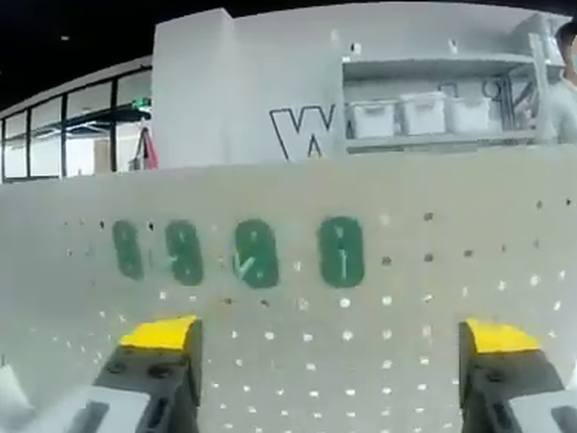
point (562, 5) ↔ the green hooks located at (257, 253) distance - 367 centimeters
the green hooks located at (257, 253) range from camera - 20 centimeters
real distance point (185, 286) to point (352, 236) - 12 centimeters
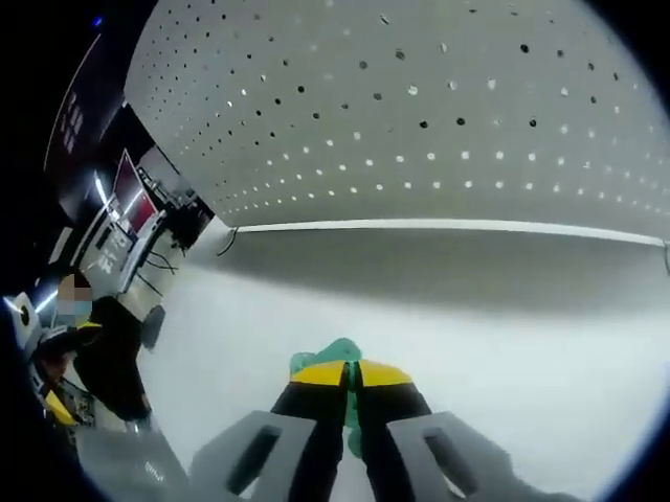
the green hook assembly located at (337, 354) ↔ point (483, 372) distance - 10 centimeters
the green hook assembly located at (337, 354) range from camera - 14 centimeters
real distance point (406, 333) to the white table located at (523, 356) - 9 centimeters
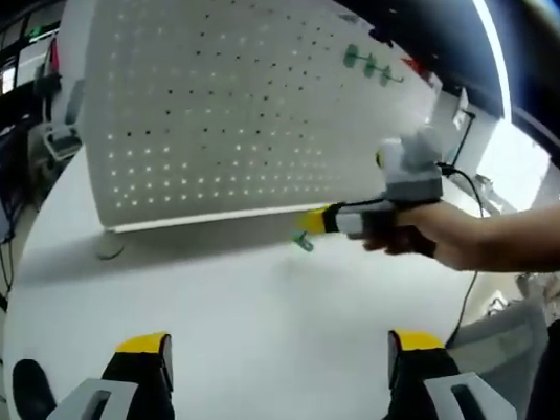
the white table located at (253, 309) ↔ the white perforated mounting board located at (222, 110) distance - 25 centimeters
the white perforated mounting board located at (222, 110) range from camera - 27 centimeters
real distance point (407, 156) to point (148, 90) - 29 centimeters
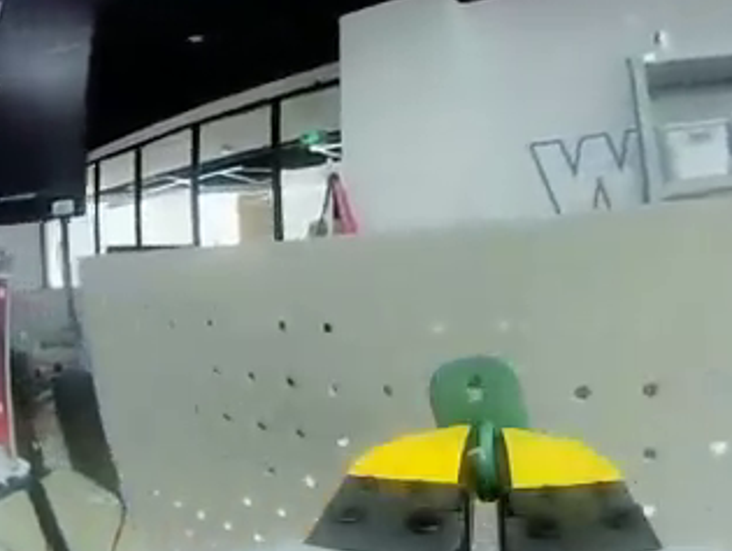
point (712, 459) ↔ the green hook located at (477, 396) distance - 10 centimeters
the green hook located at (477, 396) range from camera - 13 centimeters
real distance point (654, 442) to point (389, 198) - 269 centimeters
